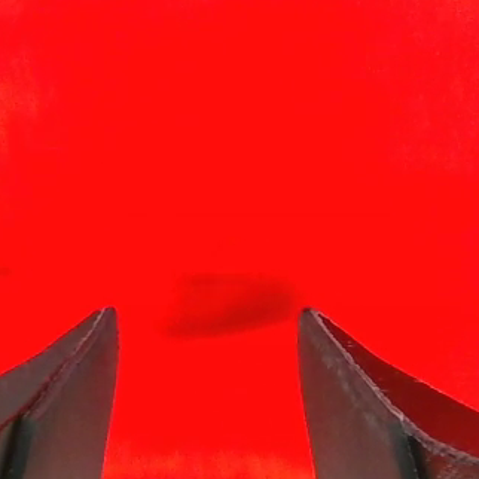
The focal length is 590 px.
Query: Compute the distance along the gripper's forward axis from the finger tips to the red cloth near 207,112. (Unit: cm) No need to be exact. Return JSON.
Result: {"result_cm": 5}
